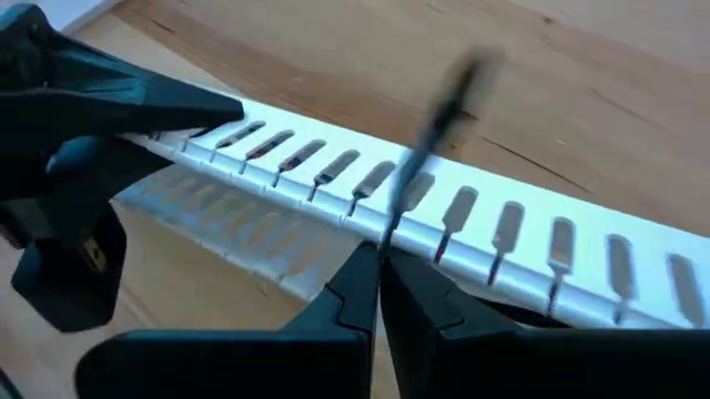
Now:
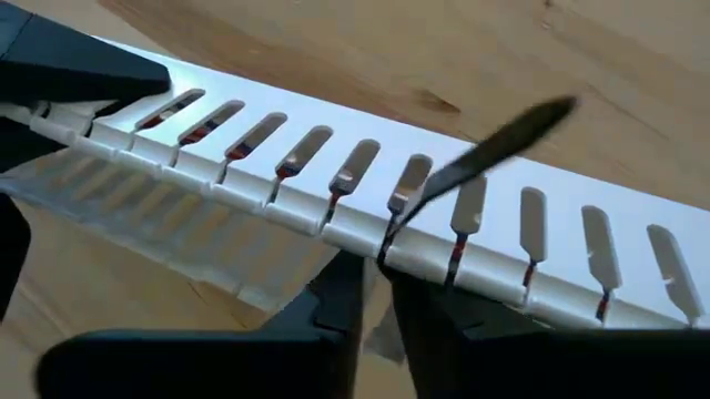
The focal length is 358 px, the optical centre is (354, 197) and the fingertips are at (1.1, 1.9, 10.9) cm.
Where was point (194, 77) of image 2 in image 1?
[261, 111]
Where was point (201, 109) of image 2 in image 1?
[263, 135]
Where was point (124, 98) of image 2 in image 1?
[211, 126]
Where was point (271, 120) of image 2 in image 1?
[314, 145]
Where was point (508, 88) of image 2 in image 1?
[519, 96]
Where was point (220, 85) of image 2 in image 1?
[278, 119]
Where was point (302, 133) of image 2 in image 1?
[336, 154]
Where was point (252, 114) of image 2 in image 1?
[299, 140]
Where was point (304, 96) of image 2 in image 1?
[339, 128]
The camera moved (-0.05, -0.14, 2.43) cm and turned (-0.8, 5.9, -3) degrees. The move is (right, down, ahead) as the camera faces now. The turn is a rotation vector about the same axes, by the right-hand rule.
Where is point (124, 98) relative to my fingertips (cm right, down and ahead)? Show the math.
In image 1: (211, 126)
Lens distortion: small
Without the rotation = (211, 126) rotated by (0.8, -5.9, 3) degrees = (170, 108)
Disparity in x = 170 - 124 = 46 px
Pixels from centre = 170 - 354 = -184 px
Depth = (focal length · move right - pixels from centre · move ahead) / disparity = (358 · (-0.05) - (-184) · 2.43) / 46 = (-17.9 - (-447.12)) / 46 = 429.22 / 46 = 9.3 cm
Right of the camera = (x - centre x) · depth / focal length = (124 - 354) · 9.3 / 358 = -6.0 cm
Down from the camera = (y - centre y) · depth / focal length = (98 - 197) · 9.3 / 358 = -2.6 cm
Offset = (right, down, depth) - fingertips = (-6.0, -2.6, 9.3) - (1.1, 1.9, 10.9) = (-7.1, -4.5, -1.6) cm
Between the fingers? no
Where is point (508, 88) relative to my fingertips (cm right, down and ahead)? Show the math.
In image 1: (519, 96)
Lens distortion: small
Without the rotation = (519, 96) rotated by (0.8, -5.9, 3) degrees = (482, 102)
Disparity in x = 482 - 508 = -26 px
Pixels from centre = 482 - 354 = 128 px
Depth = (focal length · move right - pixels from centre · move ahead) / disparity = (358 · (-0.05) - 128 · 2.43) / (-26) = (-17.9 - 311.04) / (-26) = -328.94 / (-26) = 12.7 cm
Right of the camera = (x - centre x) · depth / focal length = (508 - 354) · 12.7 / 358 = 5.5 cm
Down from the camera = (y - centre y) · depth / focal length = (88 - 197) · 12.7 / 358 = -3.9 cm
Offset = (right, down, depth) - fingertips = (5.5, -3.9, 12.7) - (1.1, 1.9, 10.9) = (4.4, -5.8, 1.8) cm
Between the fingers? no
